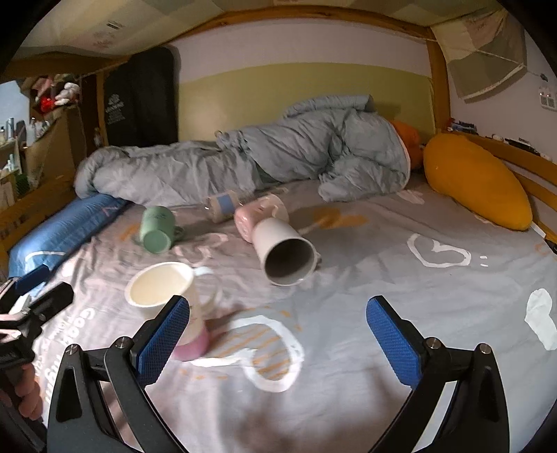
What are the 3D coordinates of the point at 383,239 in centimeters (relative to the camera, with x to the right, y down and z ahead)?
(21.5, 1.0, 39.8)

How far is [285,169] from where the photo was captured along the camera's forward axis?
740mm

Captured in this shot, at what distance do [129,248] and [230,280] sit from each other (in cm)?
32.6

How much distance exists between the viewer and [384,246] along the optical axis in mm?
375

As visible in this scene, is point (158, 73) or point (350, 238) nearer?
point (350, 238)

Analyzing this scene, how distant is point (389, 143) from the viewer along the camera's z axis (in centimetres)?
69.8

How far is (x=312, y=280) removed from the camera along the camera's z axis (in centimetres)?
32.3

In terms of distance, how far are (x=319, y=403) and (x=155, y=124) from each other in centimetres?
129.4

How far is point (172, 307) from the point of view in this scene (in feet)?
0.30

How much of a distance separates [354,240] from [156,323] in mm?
391

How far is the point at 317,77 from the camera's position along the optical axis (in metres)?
0.85

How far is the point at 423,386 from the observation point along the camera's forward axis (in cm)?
4.2

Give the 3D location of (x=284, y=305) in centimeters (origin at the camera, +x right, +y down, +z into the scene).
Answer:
(0.9, 9.8, 28.5)

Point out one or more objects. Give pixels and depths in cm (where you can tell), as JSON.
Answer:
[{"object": "green mug", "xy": [156, 228], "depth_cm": 42.0}, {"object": "pink cup", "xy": [253, 213], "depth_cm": 42.4}, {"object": "white cup", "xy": [283, 252], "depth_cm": 39.3}, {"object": "blue-banded clear cup", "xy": [222, 206]}]

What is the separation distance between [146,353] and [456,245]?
499 mm

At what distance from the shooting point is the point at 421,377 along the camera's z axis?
48 millimetres

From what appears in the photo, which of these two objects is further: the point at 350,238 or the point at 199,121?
the point at 199,121

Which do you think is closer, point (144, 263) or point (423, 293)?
point (423, 293)
